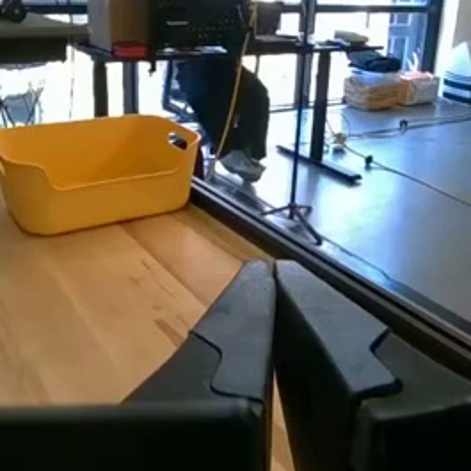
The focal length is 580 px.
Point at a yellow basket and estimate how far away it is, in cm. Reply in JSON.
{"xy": [95, 159], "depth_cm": 68.0}
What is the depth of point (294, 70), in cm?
403.3
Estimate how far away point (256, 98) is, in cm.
294.7
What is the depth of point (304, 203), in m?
3.010
